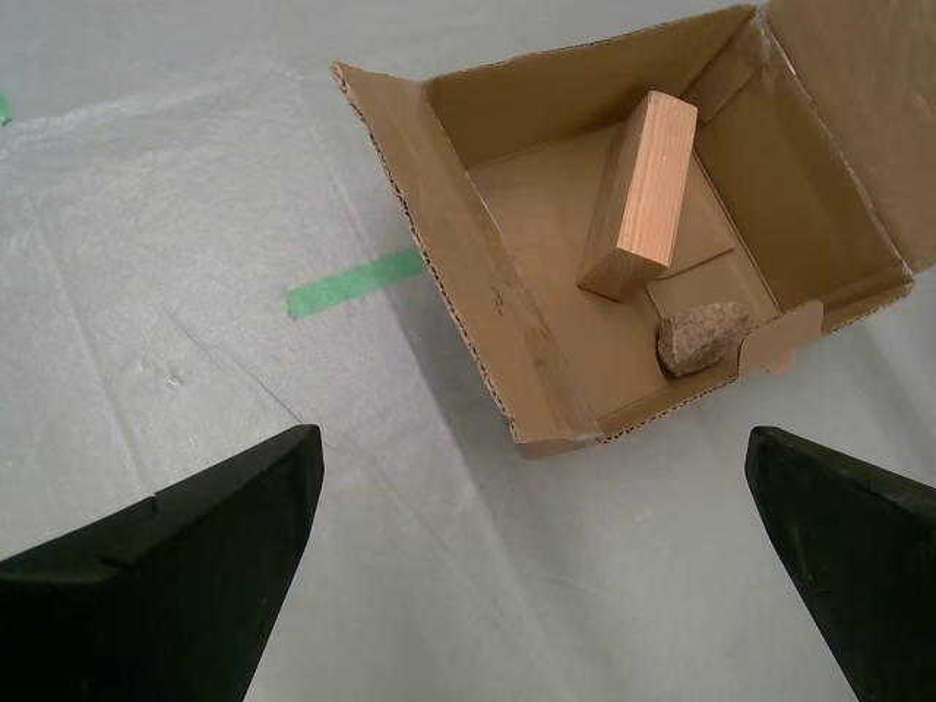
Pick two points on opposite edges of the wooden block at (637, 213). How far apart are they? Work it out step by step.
Actual span: about 13.8 cm
Edges: (615, 300), (668, 97)
Span in pixels = sqrt((668 - 615)^2 + (300 - 97)^2) = 210 px
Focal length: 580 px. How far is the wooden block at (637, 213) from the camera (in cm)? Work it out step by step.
Depth = focal length * actual span / span in pixels = 580 * 13.8 / 210 = 38.1 cm
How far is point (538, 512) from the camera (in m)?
0.360
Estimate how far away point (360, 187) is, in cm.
38.9
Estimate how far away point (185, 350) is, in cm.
33.2
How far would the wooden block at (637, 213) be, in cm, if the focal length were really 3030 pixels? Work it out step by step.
Depth = focal length * actual span / span in pixels = 3030 * 13.8 / 210 = 199.1 cm
